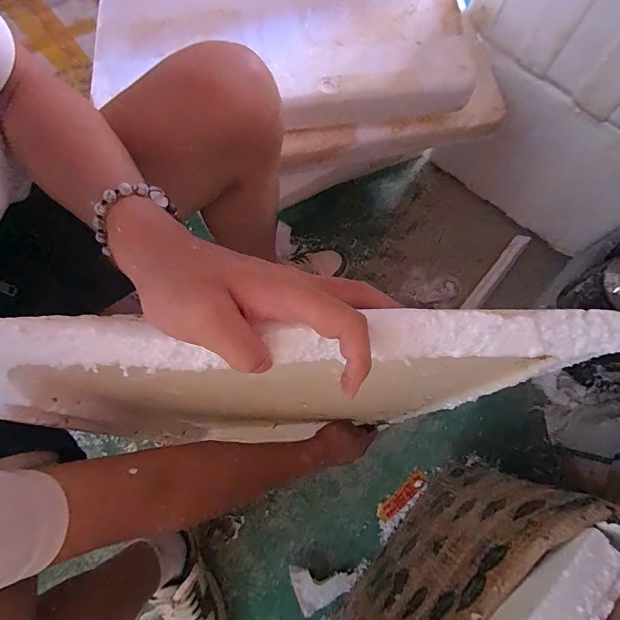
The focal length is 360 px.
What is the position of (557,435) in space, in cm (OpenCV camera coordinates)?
(50.9, 25.7, 74.1)

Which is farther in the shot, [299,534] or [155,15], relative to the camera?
[299,534]

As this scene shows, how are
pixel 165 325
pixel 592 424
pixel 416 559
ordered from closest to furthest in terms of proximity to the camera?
1. pixel 165 325
2. pixel 416 559
3. pixel 592 424

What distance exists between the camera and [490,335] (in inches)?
9.09

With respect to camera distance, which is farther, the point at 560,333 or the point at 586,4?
the point at 586,4

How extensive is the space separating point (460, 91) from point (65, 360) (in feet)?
1.953

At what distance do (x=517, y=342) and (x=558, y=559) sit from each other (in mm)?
242

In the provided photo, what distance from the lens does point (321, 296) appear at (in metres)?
0.207

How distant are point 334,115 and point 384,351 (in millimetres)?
457

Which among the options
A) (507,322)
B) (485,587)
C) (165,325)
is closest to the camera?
(165,325)

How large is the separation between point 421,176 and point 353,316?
2.839ft

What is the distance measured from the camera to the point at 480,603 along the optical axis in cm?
34.2

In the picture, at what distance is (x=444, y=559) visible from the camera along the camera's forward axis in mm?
452

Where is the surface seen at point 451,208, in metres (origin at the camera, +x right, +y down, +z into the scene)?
(0.367, -0.264, 0.936)

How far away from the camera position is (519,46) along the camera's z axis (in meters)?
0.698

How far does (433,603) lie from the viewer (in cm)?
39.8

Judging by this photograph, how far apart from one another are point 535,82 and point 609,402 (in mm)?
618

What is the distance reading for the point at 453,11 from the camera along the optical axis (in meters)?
0.554

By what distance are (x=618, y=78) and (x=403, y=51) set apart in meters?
0.364

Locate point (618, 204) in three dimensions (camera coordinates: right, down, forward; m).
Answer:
(0.595, -0.204, 0.695)

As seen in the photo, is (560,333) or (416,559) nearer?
(560,333)

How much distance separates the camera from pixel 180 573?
57.7 centimetres

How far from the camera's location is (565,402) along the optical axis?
751mm
